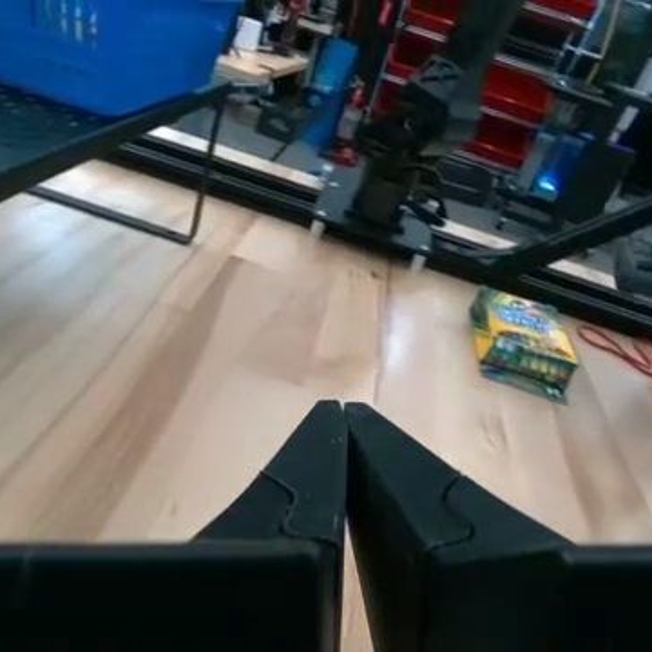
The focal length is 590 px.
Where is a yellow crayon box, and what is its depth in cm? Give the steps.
Location: (526, 352)
Endpoints: (474, 327), (579, 362)
Span in the image = sqrt((579 - 474)**2 + (362 - 327)**2) = 111 px
True span ~ 8.4 cm
Depth = focal length * true span / span in the image = 590 * 8.4 / 111 = 44.6 cm
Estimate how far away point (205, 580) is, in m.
0.035
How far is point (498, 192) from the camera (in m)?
3.765
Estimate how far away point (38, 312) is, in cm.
36.6
